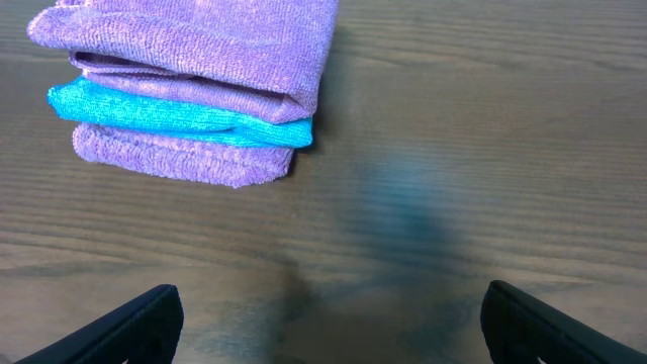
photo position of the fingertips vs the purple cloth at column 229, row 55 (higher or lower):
Lower
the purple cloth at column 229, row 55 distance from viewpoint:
16.3 centimetres
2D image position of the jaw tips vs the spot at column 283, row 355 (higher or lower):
Higher
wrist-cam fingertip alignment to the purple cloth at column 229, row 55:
Left: 4.7 centimetres; up: 5.8 centimetres
